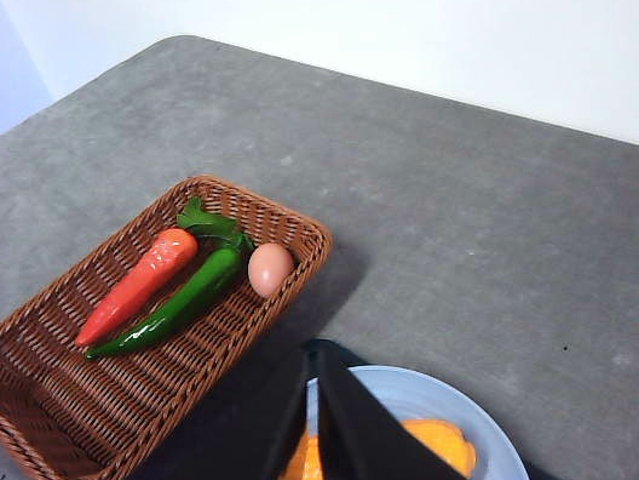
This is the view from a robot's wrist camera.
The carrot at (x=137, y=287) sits 499 millimeters from the camera.
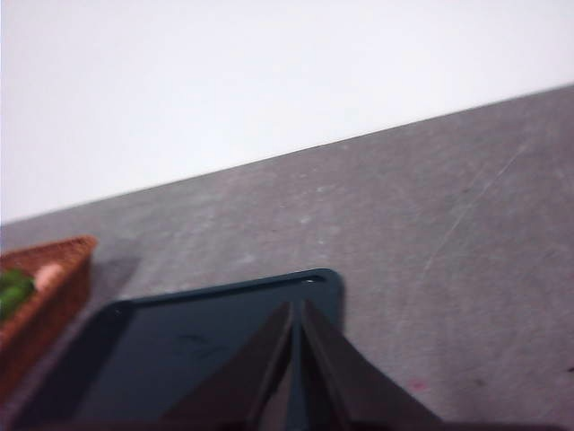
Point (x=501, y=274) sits 320 millimeters from the camera.
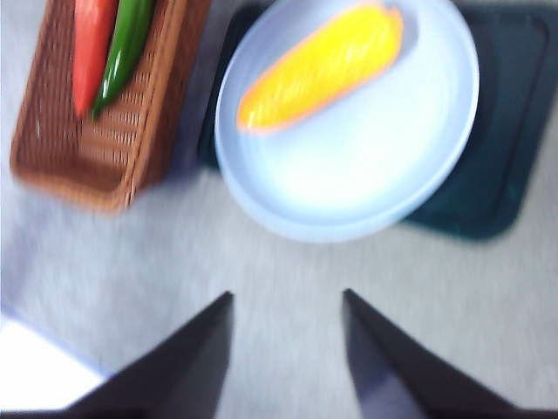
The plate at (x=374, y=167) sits 290 millimeters from the camera.
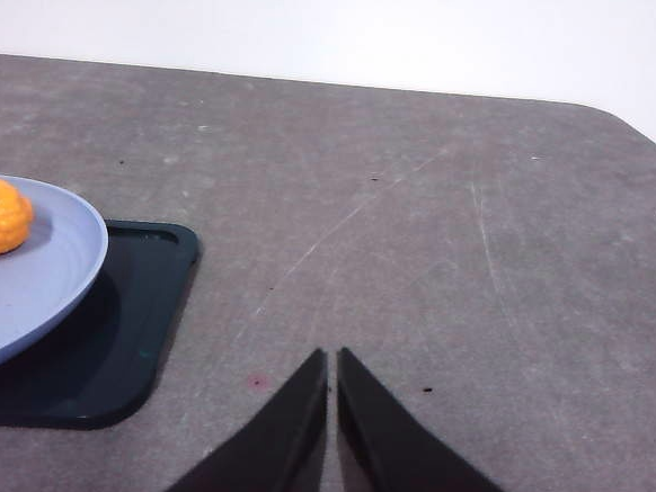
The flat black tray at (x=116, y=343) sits 270 millimeters from the camera.
